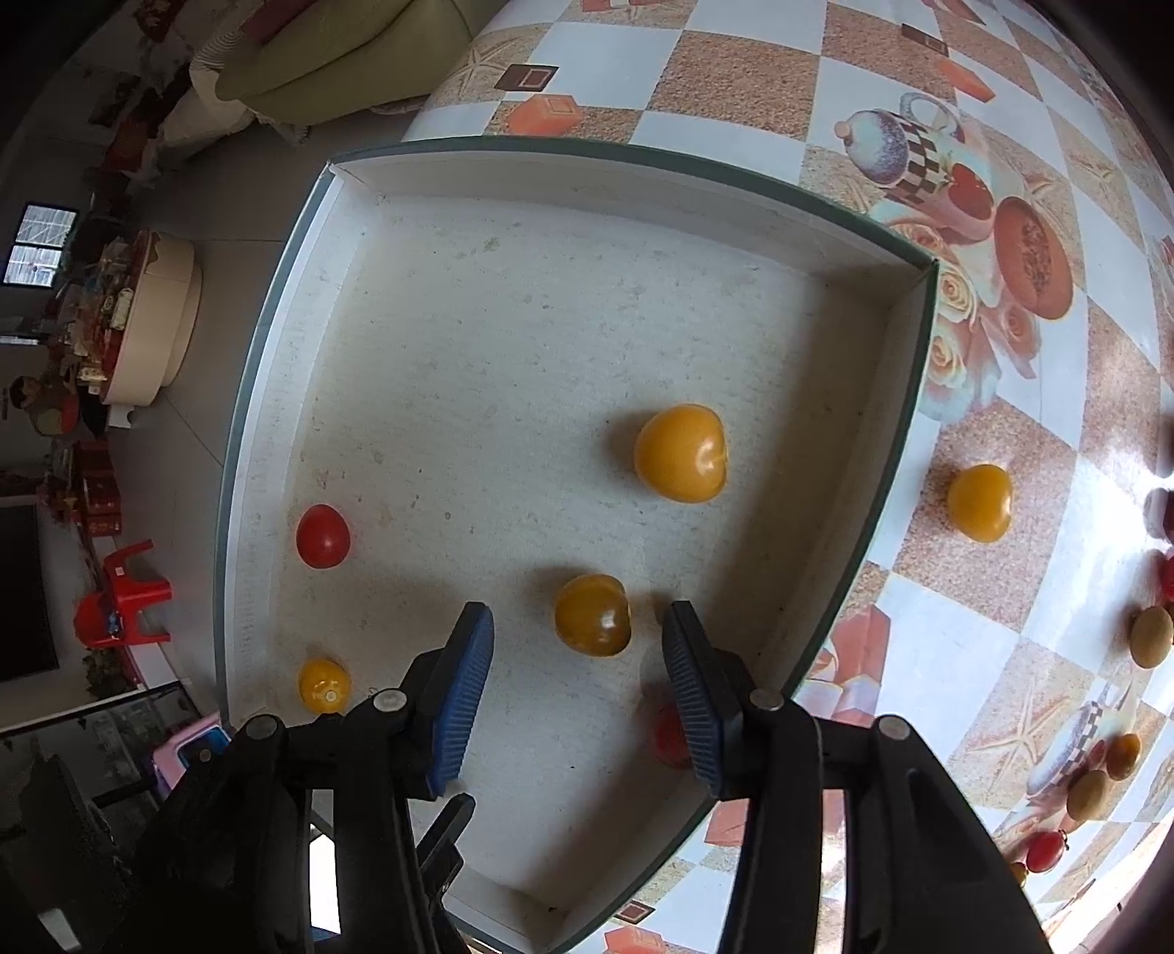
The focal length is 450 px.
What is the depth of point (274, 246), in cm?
102.9
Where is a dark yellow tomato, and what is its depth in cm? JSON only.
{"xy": [593, 615], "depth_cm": 11.5}
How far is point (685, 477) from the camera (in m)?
0.104
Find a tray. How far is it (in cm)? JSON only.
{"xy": [514, 309], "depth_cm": 13.6}
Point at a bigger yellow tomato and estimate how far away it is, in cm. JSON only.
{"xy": [681, 453], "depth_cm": 10.2}
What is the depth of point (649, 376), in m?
0.125
